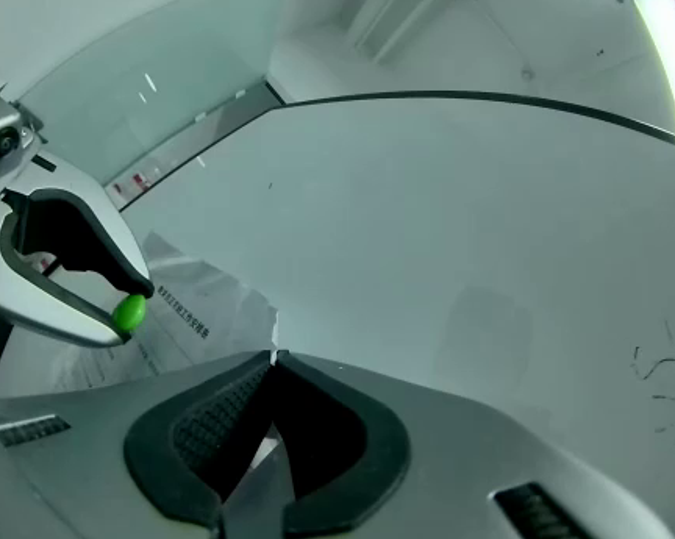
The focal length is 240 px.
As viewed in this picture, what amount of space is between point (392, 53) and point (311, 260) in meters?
2.73

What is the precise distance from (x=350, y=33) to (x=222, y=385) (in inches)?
109.37

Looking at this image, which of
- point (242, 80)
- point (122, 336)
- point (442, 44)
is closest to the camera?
point (122, 336)

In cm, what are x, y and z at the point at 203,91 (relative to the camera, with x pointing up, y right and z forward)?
(105.9, -75.4, 99.9)

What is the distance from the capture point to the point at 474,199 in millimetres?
150

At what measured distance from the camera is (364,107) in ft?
1.06

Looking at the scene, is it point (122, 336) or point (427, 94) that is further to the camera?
point (427, 94)

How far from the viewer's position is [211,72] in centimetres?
91.0

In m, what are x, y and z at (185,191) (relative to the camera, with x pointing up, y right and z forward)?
(0.127, -0.251, 0.323)

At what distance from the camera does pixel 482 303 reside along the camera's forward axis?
10.9 cm

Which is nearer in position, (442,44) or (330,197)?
(330,197)

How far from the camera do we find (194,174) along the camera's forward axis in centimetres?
37.1

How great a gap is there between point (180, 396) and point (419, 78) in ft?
9.06

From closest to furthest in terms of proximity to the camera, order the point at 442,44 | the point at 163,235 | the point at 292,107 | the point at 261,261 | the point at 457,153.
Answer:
the point at 261,261 < the point at 457,153 < the point at 163,235 < the point at 292,107 < the point at 442,44

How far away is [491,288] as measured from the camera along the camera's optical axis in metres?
0.11

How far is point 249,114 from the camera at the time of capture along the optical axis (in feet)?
5.55

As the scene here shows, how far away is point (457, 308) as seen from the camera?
112 mm

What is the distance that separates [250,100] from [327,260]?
2.00 metres

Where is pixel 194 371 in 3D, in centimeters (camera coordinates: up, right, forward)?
(-4.3, -5.4, 8.1)

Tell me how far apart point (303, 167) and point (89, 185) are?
0.20m

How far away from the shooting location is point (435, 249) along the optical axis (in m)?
0.14

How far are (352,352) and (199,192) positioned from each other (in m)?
0.32
